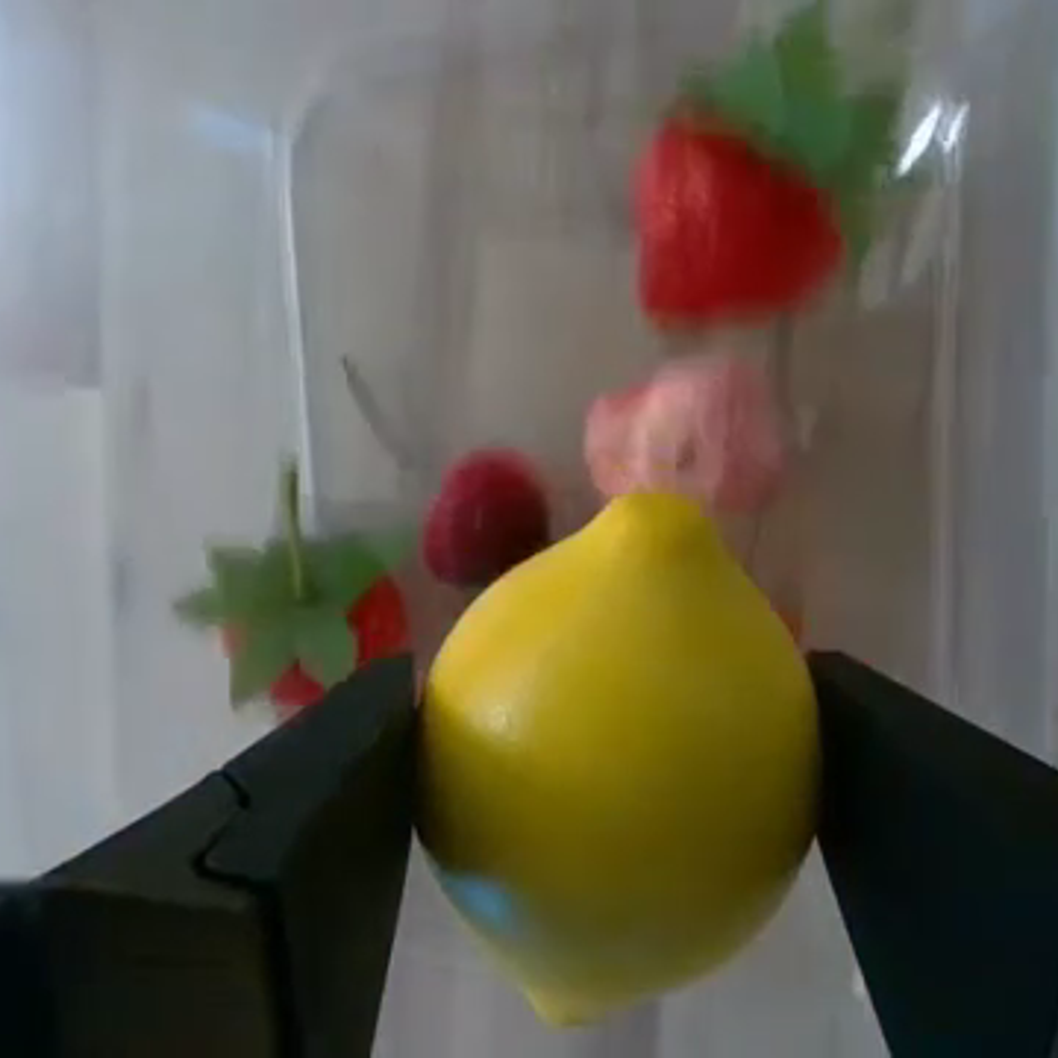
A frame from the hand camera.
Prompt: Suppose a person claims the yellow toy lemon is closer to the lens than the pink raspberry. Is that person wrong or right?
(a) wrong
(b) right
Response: b

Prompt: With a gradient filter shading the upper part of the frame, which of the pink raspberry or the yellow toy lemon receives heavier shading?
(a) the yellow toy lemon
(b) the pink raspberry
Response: b

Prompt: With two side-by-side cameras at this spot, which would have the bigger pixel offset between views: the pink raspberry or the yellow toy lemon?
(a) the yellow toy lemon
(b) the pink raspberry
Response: a

